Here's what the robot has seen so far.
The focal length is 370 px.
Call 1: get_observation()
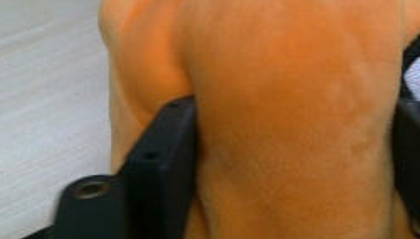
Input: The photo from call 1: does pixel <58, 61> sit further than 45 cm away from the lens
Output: No
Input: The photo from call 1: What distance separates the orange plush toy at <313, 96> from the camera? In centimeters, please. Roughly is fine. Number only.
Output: 9
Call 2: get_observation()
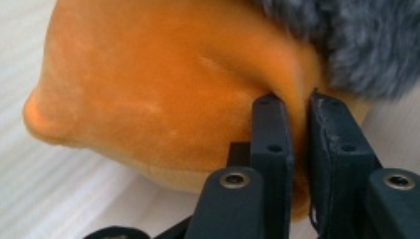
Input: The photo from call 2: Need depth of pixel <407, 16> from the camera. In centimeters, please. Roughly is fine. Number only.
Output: 9
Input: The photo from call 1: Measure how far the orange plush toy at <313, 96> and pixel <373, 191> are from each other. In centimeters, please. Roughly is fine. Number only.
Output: 3
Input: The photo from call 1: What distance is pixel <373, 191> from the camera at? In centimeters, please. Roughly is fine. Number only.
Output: 8
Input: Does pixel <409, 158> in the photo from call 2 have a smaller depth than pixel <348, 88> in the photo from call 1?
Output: No
